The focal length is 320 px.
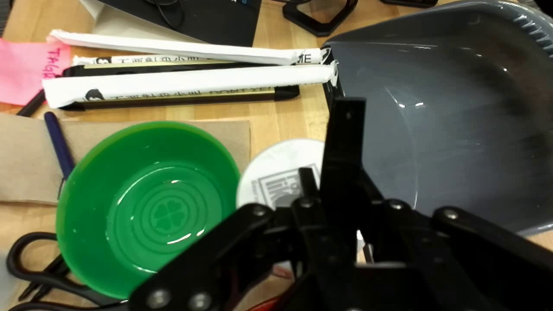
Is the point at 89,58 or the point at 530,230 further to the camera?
the point at 89,58

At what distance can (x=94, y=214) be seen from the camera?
9.08 inches

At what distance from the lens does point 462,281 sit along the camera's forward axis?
0.252ft

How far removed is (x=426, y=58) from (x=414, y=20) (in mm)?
44

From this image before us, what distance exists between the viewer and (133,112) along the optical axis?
0.984ft

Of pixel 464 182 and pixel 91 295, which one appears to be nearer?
pixel 91 295

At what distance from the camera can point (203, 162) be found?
0.837ft

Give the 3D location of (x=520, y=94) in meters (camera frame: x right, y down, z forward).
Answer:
(0.244, -0.061, 0.318)

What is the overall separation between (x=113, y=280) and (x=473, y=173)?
0.295 meters

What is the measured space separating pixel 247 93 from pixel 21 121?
0.201m

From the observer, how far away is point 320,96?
31.8 cm

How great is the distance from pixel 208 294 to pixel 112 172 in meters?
0.192

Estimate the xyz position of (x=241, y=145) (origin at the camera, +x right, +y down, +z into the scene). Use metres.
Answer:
(-0.033, -0.009, 0.290)

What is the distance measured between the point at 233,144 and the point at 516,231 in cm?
22.6

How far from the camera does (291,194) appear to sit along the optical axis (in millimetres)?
183

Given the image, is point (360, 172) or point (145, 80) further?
point (145, 80)

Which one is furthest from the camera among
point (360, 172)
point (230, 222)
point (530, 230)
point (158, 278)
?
point (530, 230)

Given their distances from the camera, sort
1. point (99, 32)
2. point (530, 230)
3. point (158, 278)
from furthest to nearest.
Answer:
point (99, 32)
point (530, 230)
point (158, 278)

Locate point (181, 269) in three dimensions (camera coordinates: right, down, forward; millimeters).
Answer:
(-27, 32, 88)

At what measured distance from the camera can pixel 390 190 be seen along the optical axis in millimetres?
272

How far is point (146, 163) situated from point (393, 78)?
0.809ft

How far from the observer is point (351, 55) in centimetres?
33.2

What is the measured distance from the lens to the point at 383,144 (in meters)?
0.290
